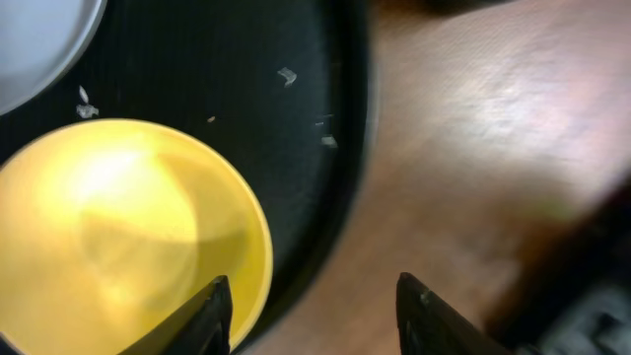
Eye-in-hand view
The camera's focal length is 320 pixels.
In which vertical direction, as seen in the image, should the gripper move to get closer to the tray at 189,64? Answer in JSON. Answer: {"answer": "up"}
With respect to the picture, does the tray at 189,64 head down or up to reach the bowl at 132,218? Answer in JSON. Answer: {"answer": "down"}
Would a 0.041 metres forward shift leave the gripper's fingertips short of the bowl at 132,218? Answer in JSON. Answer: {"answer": true}
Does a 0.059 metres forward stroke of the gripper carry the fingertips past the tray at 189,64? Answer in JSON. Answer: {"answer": false}
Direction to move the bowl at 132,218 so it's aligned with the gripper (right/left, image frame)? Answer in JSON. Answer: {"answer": "right"}
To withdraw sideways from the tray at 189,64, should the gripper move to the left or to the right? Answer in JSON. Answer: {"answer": "right"}
